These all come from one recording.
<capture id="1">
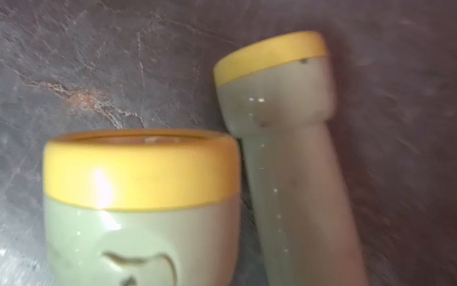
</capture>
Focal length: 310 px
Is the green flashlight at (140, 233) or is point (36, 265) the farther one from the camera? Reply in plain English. Of the green flashlight at (140, 233) and point (36, 265), the camera is farther from point (36, 265).
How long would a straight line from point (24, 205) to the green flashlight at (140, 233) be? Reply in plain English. A straight line from point (24, 205) to the green flashlight at (140, 233) would be 12.8 cm long.
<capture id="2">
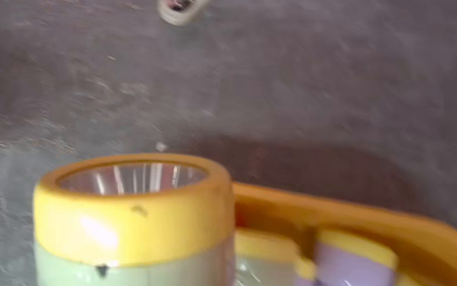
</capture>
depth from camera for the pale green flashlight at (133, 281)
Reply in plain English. The image puts the pale green flashlight at (133, 281) at a depth of 5.8 cm.
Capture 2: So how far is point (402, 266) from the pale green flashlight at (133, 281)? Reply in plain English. The actual distance between point (402, 266) and the pale green flashlight at (133, 281) is close to 23.4 cm.
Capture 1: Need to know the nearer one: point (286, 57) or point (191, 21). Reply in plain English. Comparing point (286, 57) with point (191, 21), the nearer to the camera is point (286, 57).
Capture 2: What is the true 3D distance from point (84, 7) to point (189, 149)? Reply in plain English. The vector from point (84, 7) to point (189, 149) has a length of 17.9 cm.
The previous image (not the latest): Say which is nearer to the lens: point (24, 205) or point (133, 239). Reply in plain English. Of point (24, 205) and point (133, 239), nearest the camera position is point (133, 239).
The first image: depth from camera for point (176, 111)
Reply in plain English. Measured from the camera, point (176, 111) is 16.2 cm away.
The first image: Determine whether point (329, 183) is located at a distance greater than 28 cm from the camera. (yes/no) no
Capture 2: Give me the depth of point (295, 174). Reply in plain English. The camera sees point (295, 174) at a depth of 28.6 cm.
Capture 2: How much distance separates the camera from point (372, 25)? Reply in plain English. The range from the camera to point (372, 25) is 33.2 cm.
